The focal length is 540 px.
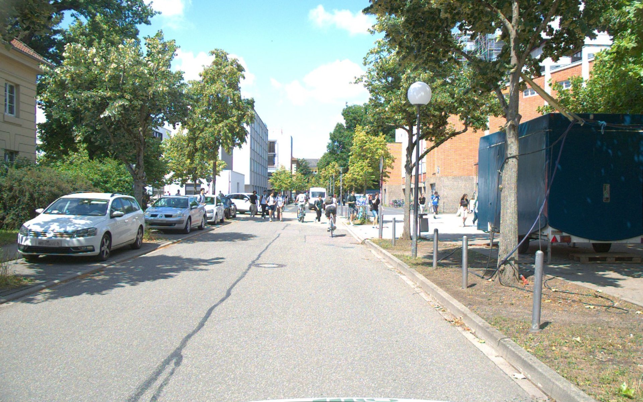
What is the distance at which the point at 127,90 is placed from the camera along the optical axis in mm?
16003

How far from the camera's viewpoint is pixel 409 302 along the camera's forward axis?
8091mm

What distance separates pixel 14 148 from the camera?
86.5 ft

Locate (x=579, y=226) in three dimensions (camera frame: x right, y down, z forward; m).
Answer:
(5.24, 0.58, 11.22)

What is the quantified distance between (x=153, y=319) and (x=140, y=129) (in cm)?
1168

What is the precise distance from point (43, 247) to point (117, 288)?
11.0 ft

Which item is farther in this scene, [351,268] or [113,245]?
[113,245]

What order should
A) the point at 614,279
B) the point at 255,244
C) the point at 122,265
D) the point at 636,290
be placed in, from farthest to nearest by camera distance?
the point at 255,244
the point at 122,265
the point at 614,279
the point at 636,290

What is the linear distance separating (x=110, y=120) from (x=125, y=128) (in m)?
1.13

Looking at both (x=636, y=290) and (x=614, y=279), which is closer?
(x=636, y=290)

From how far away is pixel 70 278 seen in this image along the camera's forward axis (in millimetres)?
9907

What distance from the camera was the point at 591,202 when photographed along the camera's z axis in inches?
443

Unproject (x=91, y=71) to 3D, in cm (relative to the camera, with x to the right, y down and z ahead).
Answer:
(-706, -359, 1619)

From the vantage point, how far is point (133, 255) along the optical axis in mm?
13629

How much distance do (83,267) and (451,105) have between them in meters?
11.9

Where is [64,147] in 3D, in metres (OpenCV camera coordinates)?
(-19.49, -3.56, 40.17)

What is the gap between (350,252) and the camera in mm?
15540

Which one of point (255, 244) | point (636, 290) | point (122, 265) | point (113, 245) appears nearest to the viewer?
point (636, 290)

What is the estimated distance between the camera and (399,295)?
8632 mm

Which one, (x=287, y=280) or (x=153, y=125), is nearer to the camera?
(x=287, y=280)

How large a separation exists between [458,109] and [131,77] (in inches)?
381

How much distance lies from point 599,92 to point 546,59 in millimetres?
7510

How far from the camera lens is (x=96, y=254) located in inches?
466
